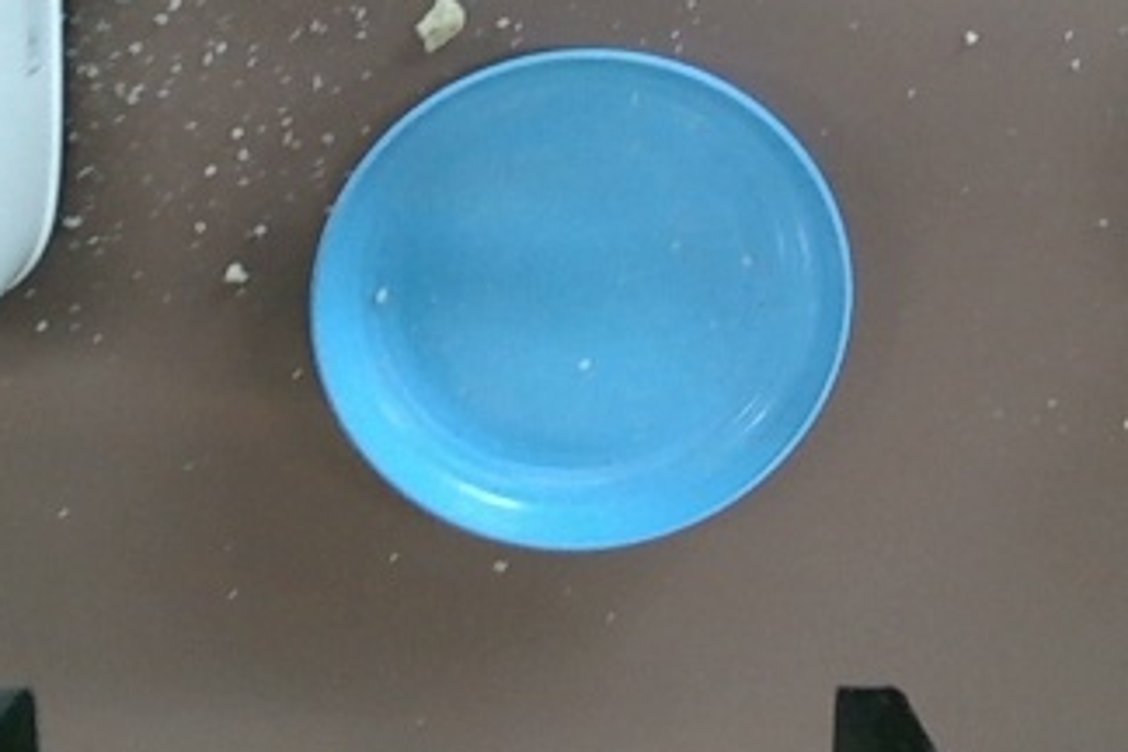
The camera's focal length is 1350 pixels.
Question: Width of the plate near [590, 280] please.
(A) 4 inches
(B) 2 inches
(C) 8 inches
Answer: C

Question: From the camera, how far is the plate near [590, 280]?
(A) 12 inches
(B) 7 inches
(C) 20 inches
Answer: C

